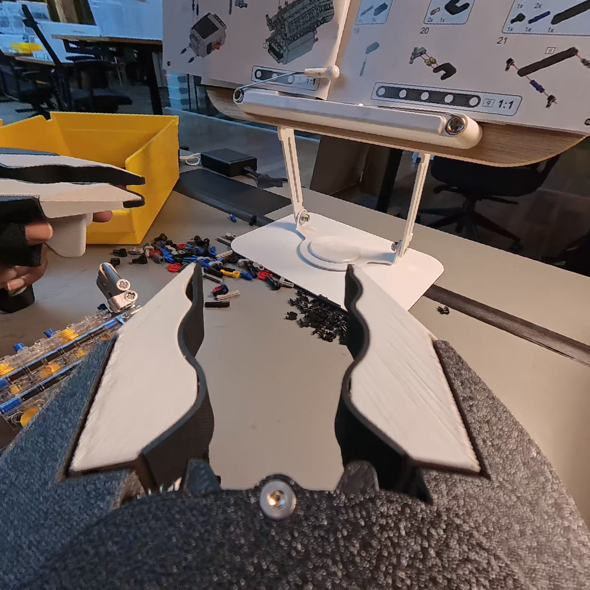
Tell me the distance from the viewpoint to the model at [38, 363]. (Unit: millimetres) 152 millimeters.
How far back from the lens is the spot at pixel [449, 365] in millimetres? 85 millimeters.
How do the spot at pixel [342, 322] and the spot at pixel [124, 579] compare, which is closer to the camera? The spot at pixel [124, 579].
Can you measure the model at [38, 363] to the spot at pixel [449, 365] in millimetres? 186 millimeters.
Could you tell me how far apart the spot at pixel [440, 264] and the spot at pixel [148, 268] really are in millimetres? 342 millimeters.
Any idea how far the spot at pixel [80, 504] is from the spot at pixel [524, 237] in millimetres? 2718 millimeters.
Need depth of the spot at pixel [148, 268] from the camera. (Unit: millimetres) 343 millimeters.
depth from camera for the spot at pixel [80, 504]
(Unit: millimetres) 52 millimeters.
